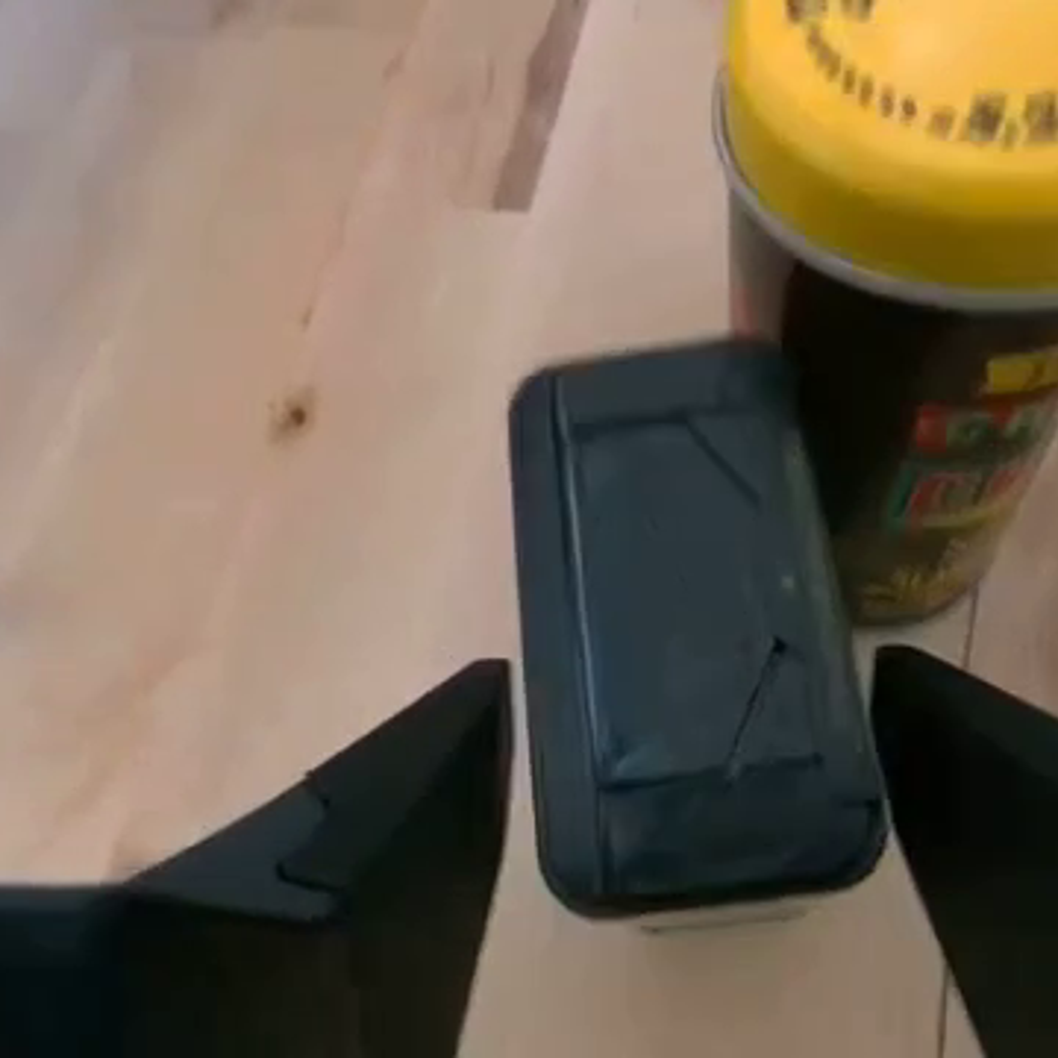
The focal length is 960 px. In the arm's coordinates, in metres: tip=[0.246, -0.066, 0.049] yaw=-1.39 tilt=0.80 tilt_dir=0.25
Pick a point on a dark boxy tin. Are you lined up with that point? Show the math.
Dark boxy tin: pixel (697, 636)
Spot straight below the gripper: (689, 704)
Error right in the picture ≈ 0.000 m
Error up in the picture ≈ 0.002 m
Picture right, in the arm's axes = (cos(yaw), sin(yaw)) = (cos(-1.39), sin(-1.39)) = (0.180, -0.984)
Picture up, in the arm's axes = (-sin(yaw), cos(yaw)) = (0.984, 0.180)
Move = error right · picture right + error up · picture up = 0.000 · (0.180, -0.984) + 0.002 · (0.984, 0.180) = (0.002, 0.000) m
Target = tip + move = (0.246, -0.066) + (0.002, 0.000) = (0.248, -0.066) m
Distance to move = √(0.002² + 0.000²) = 0.002 m
Lined up (within 0.02 m)? 0.002 < 0.02, so yes
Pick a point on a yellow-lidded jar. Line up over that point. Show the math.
Yellow-lidded jar: pixel (991, 265)
Spot straight below the gripper: (689, 704)
Error right in the picture ≈ 0.026 m
Error up in the picture ≈ 0.026 m
Picture right, in the arm's axes = (cos(yaw), sin(yaw)) = (cos(-1.39), sin(-1.39)) = (0.180, -0.984)
Picture up, in the arm's axes = (-sin(yaw), cos(yaw)) = (0.984, 0.180)
Move = error right · picture right + error up · picture up = 0.026 · (0.180, -0.984) + 0.026 · (0.984, 0.180) = (0.030, -0.021) m
Target = tip + move = (0.246, -0.066) + (0.030, -0.021) = (0.276, -0.087) m
Distance to move = √(0.030² + (-0.021)²) = 0.037 m
Lined up before moving (within 0.02 m)? 0.037 ≥ 0.02, so no
